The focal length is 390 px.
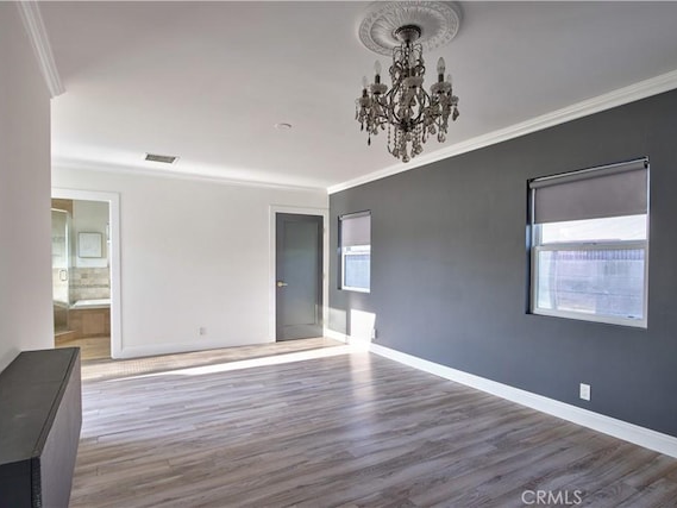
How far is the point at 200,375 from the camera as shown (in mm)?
4430

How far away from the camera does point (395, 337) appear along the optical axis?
5.07m

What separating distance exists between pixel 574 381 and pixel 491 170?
202 centimetres

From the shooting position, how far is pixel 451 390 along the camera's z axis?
387cm

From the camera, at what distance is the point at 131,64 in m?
2.45

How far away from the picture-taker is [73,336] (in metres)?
6.29

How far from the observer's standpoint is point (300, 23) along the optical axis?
201 centimetres

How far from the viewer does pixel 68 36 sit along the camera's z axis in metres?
2.14

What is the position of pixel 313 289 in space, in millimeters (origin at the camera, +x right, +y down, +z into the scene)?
(-426, 611, 6606)

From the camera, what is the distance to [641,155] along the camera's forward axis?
2.72 metres

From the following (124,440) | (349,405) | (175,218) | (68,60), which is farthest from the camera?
(175,218)

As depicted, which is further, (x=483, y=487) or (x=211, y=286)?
(x=211, y=286)

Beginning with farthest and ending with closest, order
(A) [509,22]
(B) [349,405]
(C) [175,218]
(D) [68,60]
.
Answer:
(C) [175,218] → (B) [349,405] → (D) [68,60] → (A) [509,22]

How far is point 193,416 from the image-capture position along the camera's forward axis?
3273mm

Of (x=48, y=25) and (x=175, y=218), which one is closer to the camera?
(x=48, y=25)

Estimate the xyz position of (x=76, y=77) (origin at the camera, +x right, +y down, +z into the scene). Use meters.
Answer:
(-1.75, -1.18, 2.61)

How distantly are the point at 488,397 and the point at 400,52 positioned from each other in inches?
122

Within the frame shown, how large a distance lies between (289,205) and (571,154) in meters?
4.20

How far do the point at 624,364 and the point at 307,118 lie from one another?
312 centimetres

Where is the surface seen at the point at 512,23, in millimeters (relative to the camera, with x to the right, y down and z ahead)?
(904, -1201, 1993)

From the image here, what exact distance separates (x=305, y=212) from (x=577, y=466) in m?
5.00

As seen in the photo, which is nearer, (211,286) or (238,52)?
(238,52)

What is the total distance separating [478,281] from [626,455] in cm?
179
